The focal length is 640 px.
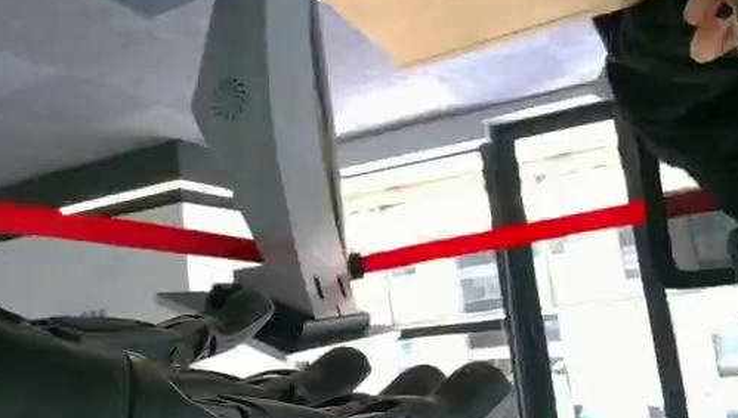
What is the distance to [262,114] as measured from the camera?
128.2cm

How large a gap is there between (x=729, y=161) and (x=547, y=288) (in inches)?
104.10

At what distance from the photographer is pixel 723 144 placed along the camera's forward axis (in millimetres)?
722

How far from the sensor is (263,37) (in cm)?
129.5

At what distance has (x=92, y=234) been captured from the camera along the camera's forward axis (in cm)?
92.5

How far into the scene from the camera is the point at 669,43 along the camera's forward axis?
0.585 m

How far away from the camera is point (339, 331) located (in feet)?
4.078

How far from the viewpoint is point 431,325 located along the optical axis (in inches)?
143.35

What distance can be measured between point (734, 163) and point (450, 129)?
9.029ft

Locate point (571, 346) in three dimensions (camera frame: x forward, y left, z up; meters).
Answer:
(3.221, -1.002, -0.686)

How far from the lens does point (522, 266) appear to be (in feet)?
10.892

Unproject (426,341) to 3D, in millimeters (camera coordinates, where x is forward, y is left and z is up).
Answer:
(3639, -321, -756)

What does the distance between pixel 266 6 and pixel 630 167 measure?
8.205 ft

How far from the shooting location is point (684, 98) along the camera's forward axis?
68.1 cm

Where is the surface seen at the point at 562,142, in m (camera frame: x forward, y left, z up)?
(3.428, -1.012, 0.349)

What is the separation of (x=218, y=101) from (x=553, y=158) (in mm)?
2497
